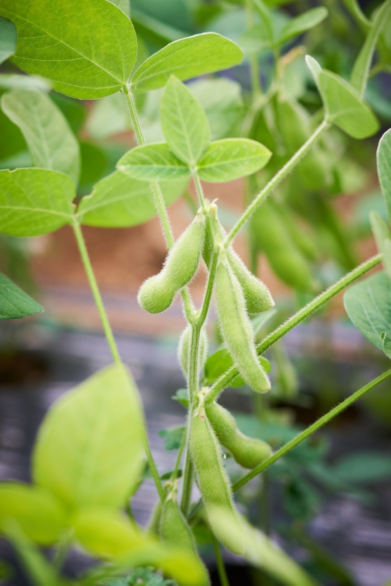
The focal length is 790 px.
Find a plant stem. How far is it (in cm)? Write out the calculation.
Location: (158, 200)
Edges: (126, 86), (191, 322)
Size in pixels = sqrt((191 - 126)**2 + (322 - 86)**2) = 245 px
True size ~ 8.8 cm
Distance = focal length * true size / size in pixels = 790 * 8.8 / 245 = 28.4 cm
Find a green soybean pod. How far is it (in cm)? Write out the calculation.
Location: (213, 479)
Edges: (200, 397), (233, 552)
Size in pixels = sqrt((233 - 200)**2 + (552 - 397)**2) = 158 px
True size ~ 5.2 cm
Distance = focal length * true size / size in pixels = 790 * 5.2 / 158 = 26.0 cm
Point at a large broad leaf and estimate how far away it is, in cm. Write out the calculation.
Location: (92, 442)
Edges: (69, 507), (119, 364)
Size in pixels = sqrt((119 - 69)**2 + (507 - 364)**2) = 151 px
True size ~ 3.9 cm
Distance = focal length * true size / size in pixels = 790 * 3.9 / 151 = 20.4 cm
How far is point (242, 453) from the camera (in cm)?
29.3
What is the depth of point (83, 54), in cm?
28.5
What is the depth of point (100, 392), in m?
0.205
